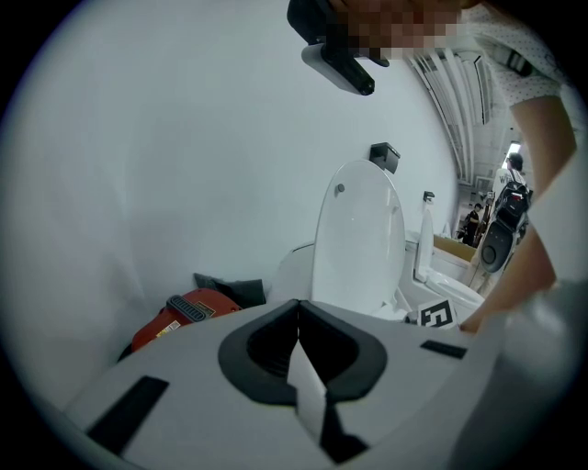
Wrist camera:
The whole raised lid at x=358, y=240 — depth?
~279 mm.
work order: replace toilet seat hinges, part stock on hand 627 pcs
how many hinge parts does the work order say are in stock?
627 pcs
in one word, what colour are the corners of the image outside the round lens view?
black
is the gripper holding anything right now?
no, nothing
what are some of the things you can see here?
toilets with raised lids, a red and black object, a black and white marker, a person's arm, a white wall
